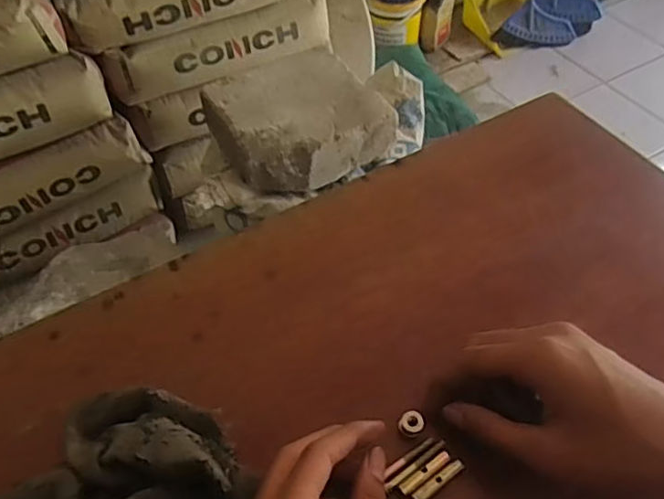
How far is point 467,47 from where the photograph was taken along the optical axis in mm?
1889

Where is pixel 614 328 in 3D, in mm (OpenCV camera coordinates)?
(198, 56, 407)

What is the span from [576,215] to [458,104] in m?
1.209

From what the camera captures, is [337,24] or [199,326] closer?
[199,326]

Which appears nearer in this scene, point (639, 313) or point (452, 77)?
point (639, 313)

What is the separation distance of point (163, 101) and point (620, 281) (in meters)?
0.837

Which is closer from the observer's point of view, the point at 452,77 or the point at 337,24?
the point at 337,24

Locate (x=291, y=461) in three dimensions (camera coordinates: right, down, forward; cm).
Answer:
(-2.1, 10.8, 29.3)

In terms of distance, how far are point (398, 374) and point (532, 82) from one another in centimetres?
162.6

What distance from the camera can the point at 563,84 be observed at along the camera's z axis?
1.779 meters

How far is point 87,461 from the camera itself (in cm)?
30.9

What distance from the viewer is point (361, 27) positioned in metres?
1.332

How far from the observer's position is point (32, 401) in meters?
0.373

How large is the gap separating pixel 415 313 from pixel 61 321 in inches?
9.83

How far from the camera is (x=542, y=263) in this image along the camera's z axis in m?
0.446

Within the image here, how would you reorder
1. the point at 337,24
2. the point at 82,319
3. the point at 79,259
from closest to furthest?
the point at 82,319 → the point at 79,259 → the point at 337,24

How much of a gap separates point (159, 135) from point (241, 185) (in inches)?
14.30

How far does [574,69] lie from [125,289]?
170.9 centimetres

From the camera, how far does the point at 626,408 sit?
285 mm

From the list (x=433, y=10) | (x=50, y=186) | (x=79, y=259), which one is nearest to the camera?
(x=79, y=259)

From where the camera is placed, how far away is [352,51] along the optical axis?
135.5 centimetres

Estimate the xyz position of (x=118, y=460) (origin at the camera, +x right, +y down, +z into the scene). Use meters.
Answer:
(-0.113, 0.111, 0.304)

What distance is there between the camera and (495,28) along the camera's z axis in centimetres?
189.4
